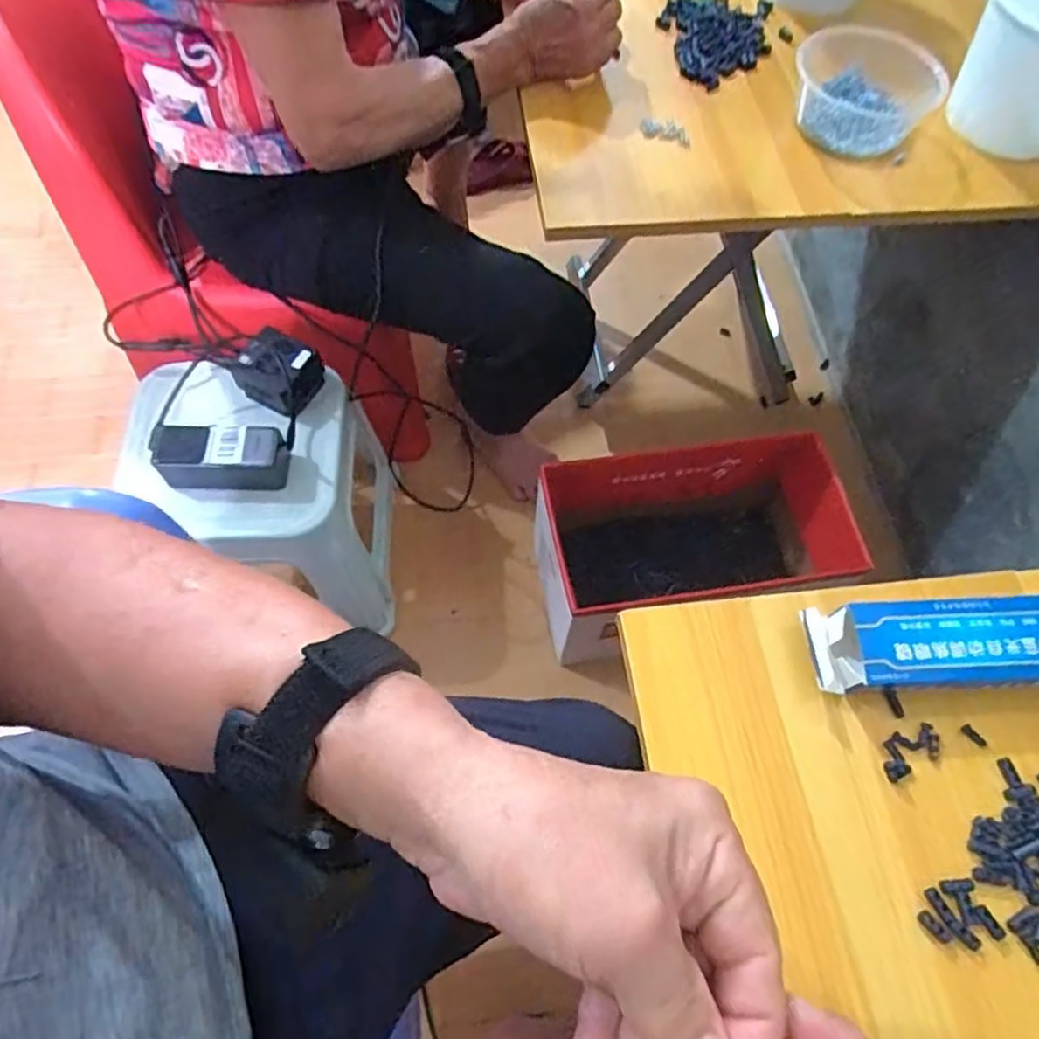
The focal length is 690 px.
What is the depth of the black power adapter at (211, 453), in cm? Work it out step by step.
Edges: (150, 457), (290, 459)
True size ≈ 15.8 cm
Size in pixels = sqrt((290 - 150)^2 + (459 - 457)^2) = 140 px
Depth = focal length * true size / size in pixels = 690 * 15.8 / 140 = 77.9 cm
